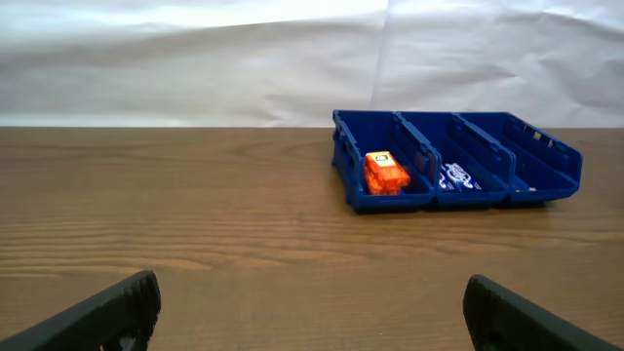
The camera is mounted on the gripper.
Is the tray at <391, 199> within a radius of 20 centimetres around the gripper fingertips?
No

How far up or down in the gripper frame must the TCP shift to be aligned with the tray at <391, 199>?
Down: 11.9 centimetres

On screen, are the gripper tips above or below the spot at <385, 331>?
Above

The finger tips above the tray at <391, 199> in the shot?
No

